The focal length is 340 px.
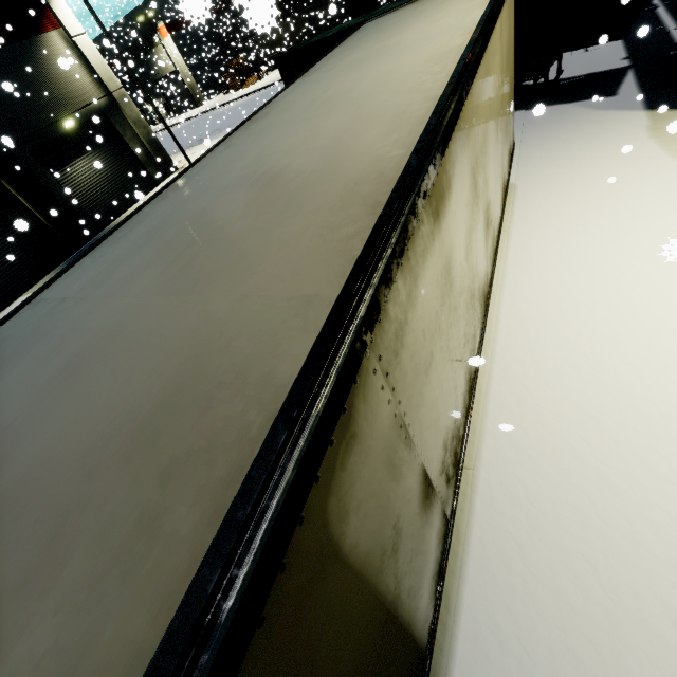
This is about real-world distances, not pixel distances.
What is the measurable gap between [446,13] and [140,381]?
552 cm

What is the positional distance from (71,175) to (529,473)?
24.4m

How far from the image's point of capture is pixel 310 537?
1024 mm

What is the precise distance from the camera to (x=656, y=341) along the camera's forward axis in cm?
441

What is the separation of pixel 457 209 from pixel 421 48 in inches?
82.5

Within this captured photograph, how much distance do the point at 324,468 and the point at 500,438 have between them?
3.96 meters

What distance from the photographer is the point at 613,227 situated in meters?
5.95

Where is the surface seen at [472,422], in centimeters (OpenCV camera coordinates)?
(179, 112, 453)

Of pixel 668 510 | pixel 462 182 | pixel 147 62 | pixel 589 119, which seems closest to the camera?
pixel 462 182

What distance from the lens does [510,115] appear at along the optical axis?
6070 millimetres

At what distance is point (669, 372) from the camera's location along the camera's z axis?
4117 mm

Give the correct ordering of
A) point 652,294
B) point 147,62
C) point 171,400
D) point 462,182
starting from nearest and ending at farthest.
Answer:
1. point 171,400
2. point 462,182
3. point 652,294
4. point 147,62

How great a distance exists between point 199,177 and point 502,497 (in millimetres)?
4658

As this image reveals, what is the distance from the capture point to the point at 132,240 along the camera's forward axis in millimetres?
2574

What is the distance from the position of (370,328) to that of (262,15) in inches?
61.3

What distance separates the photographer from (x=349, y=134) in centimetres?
239

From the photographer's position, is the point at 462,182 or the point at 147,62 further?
the point at 147,62

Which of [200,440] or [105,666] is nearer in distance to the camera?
[105,666]

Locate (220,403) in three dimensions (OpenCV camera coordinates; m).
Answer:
(-0.37, 0.20, 1.07)

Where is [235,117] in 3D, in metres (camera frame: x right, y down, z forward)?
(-9.37, -20.04, 30.75)

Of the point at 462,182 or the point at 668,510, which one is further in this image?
the point at 668,510

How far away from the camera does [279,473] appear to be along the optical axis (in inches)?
36.1

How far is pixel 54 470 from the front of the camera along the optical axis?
1.14 metres
